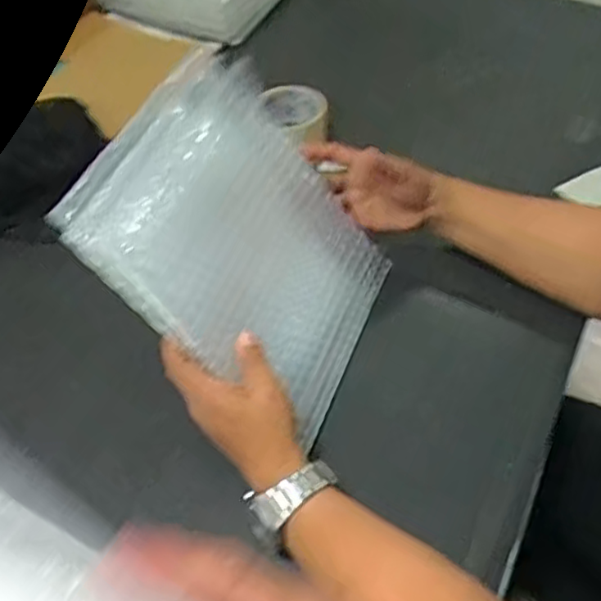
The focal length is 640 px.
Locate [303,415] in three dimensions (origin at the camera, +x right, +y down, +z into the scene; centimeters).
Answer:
(0.2, 9.2, 51.3)

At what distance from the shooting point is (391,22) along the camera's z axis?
3.701 ft

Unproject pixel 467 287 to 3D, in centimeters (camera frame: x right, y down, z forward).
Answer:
(16.2, -1.2, 61.7)

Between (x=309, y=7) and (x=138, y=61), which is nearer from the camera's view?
(x=138, y=61)

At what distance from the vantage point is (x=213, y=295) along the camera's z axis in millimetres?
460

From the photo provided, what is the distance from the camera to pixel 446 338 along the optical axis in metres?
0.610

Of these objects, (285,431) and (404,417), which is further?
(404,417)

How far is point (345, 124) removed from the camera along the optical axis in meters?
1.499

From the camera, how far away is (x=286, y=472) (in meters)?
0.449

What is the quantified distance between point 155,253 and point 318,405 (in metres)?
0.186

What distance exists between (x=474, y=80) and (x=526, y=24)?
186 millimetres

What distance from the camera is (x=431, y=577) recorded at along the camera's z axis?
1.307 feet

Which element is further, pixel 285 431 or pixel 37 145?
pixel 37 145

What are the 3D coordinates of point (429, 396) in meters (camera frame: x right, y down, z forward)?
(0.123, 0.092, 0.611)

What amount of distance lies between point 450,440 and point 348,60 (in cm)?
90.2

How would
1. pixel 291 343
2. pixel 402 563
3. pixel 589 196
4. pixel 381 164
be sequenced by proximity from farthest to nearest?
pixel 589 196 > pixel 381 164 > pixel 291 343 > pixel 402 563

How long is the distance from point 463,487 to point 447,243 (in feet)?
0.754

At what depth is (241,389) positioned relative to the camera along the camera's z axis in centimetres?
45.4

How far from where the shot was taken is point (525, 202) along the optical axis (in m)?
0.595

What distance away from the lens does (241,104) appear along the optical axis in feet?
1.780

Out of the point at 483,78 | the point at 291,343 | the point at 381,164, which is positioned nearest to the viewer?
the point at 291,343

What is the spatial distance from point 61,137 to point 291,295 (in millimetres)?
395

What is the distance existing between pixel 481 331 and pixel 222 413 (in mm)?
274
